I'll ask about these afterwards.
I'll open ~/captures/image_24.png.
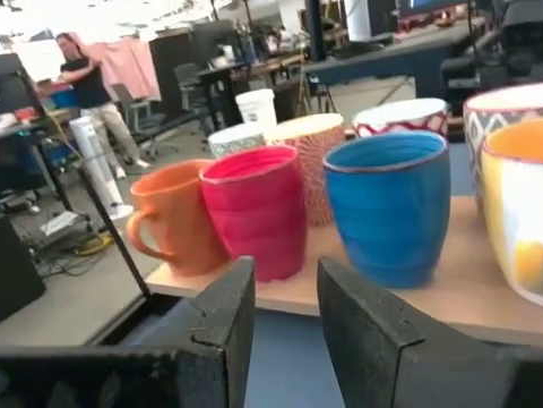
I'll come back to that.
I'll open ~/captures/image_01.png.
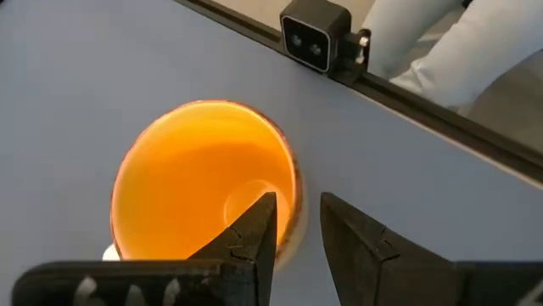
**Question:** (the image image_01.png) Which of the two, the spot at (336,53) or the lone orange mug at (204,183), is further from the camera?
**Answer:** The spot at (336,53)

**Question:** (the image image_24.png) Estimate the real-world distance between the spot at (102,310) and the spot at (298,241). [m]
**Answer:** 2.02 metres

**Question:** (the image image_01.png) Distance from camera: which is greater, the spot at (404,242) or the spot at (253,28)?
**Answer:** The spot at (253,28)

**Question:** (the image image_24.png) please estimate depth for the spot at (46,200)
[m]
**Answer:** 3.66 metres

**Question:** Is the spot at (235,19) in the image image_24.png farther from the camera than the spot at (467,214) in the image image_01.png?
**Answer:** Yep

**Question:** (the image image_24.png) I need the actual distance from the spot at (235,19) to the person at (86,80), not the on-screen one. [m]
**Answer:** 1.84 metres

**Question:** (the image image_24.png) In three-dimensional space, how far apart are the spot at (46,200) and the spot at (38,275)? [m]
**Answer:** 1.65 metres

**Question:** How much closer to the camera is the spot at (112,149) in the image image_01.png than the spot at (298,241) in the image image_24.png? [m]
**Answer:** 0.05 metres

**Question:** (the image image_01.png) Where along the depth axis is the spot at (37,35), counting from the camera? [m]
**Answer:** 0.34 metres

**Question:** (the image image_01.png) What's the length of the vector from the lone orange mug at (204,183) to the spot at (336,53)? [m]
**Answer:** 0.14 metres

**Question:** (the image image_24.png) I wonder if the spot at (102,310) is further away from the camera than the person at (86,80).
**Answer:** Nope

